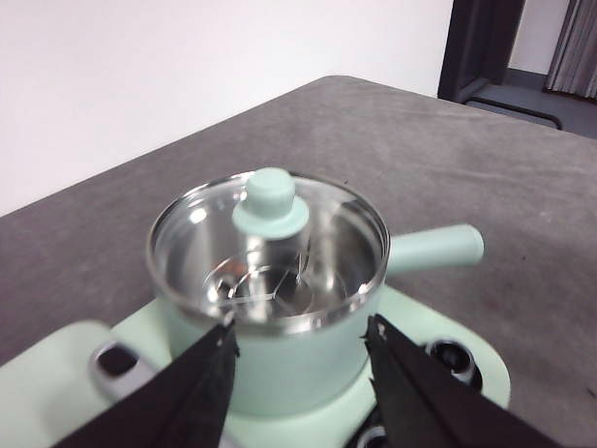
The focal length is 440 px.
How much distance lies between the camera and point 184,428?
83 millimetres

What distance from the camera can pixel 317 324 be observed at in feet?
0.804

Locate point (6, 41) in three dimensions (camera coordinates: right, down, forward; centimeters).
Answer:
(-32.6, -20.4, 49.3)

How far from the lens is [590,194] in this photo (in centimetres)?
59.6

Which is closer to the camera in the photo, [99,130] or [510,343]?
[510,343]

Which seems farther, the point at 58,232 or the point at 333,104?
the point at 333,104

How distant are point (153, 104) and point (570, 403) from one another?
0.628 m

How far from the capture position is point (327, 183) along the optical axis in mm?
343

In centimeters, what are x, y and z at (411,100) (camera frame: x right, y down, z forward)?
(22.1, -24.2, 85.8)

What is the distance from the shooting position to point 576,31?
2.704 meters

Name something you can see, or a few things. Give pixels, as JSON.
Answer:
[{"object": "steamer", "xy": [275, 313]}]

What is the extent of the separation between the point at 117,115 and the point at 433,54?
105.6 centimetres

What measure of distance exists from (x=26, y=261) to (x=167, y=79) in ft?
1.092

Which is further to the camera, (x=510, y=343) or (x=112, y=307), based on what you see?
(x=112, y=307)

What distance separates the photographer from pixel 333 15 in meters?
0.915

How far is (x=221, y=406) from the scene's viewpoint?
0.351 ft

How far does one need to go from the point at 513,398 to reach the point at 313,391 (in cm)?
18.8

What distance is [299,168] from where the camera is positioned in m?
0.647
